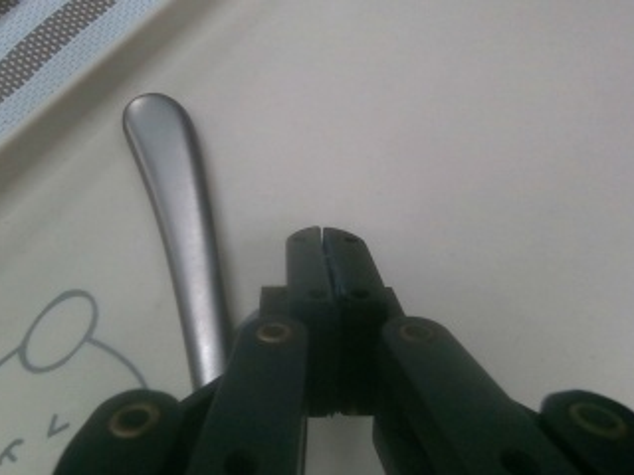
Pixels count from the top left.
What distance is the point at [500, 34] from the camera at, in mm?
146 mm
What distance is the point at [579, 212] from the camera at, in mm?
132 mm
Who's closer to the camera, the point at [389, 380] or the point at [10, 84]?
the point at [389, 380]
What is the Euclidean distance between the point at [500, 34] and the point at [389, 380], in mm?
129 mm
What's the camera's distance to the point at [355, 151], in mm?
126 mm
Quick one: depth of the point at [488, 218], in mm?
127 mm
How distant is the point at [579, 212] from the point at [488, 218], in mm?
28 mm
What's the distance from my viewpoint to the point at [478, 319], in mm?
118 mm
